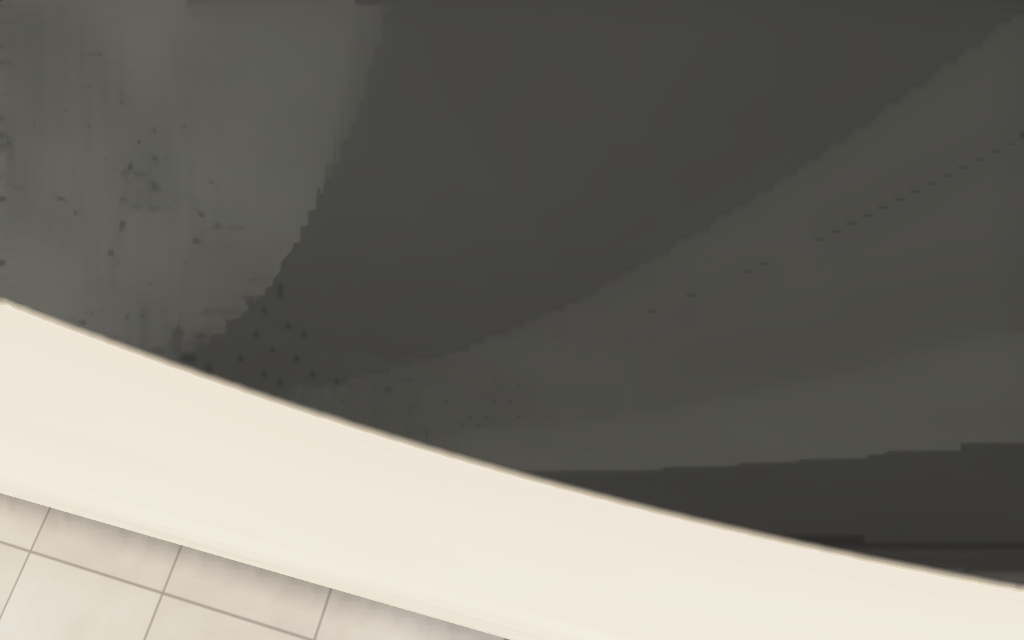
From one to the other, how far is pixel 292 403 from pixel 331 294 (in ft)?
0.574

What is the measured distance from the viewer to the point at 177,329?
0.322m

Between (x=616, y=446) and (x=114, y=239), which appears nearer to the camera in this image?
(x=114, y=239)

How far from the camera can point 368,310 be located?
0.240 meters

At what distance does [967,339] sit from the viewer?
0.526 ft

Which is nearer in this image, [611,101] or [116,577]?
[611,101]

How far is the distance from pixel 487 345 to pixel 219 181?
0.087 metres

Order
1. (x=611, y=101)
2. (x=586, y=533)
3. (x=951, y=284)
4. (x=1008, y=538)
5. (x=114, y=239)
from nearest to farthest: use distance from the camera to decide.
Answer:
(x=586, y=533) < (x=611, y=101) < (x=951, y=284) < (x=114, y=239) < (x=1008, y=538)

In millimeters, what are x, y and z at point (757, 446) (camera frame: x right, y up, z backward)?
(75, -39, -261)

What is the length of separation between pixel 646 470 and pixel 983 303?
0.195 meters

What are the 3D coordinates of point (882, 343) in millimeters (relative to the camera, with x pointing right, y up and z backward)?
(74, -5, -172)

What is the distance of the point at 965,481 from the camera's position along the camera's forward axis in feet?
0.782

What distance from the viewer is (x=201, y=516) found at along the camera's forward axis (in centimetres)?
9.1

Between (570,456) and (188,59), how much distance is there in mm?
236

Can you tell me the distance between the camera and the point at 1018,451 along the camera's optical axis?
206 millimetres

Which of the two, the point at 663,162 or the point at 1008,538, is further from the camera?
the point at 1008,538

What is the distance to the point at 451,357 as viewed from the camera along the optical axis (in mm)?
260

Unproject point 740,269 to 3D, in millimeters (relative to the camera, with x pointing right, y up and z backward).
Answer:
(42, 9, -159)

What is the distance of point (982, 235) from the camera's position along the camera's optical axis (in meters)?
0.128

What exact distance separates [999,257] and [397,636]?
1.287 metres

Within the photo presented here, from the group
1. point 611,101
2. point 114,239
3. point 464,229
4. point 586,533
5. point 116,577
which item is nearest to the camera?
point 586,533

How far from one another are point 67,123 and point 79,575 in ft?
5.077

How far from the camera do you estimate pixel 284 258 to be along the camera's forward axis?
0.219 meters
